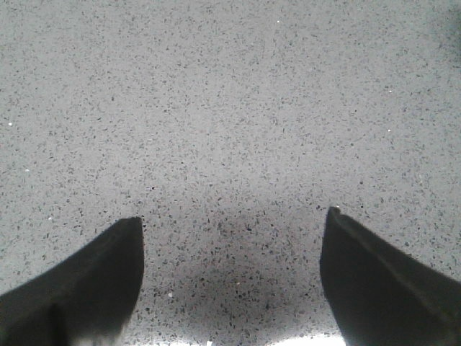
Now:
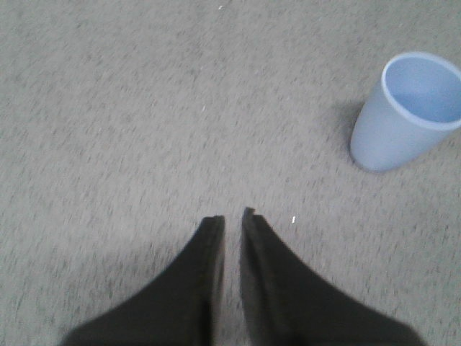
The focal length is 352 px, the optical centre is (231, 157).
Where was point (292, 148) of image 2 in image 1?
[395, 52]
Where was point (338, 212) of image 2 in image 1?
[444, 127]
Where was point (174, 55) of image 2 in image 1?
out of view
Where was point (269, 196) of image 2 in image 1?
[361, 102]
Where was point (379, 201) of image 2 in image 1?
out of view
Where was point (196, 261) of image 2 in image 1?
on the gripper
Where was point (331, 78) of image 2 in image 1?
out of view
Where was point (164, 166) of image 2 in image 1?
[245, 61]
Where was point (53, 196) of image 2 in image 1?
[130, 81]
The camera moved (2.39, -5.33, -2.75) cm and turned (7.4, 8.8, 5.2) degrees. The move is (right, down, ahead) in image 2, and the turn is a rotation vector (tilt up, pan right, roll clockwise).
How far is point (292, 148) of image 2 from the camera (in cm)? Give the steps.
In image 1: (395, 52)
Lens distortion: small
With the camera's turn undone = (395, 52) rotated by (-7.4, -8.8, -5.2) degrees = (322, 93)
Disparity in y = 93 - 148 = -55 px
Pixels from centre = 93 - 157 = -64 px
Depth = (focal length × move down - pixels from centre × move ahead) / disparity = (352 × (-5.33) - (-64) × (-2.75)) / (-55) = (-1876.16 - 176) / (-55) = -2052.16 / (-55) = 37.3 cm
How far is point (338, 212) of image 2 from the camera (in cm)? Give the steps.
In image 1: (444, 127)
Lens distortion: small
With the camera's turn undone = (444, 127) rotated by (-7.4, -8.8, -5.2) degrees = (374, 158)
Disparity in y = 158 - 212 = -54 px
Pixels from centre = 158 - 157 = 1 px
Depth = (focal length × move down - pixels from centre × move ahead) / disparity = (352 × (-5.33) - 1 × (-2.75)) / (-54) = (-1876.16 - (-2.75)) / (-54) = -1873.41 / (-54) = 34.7 cm
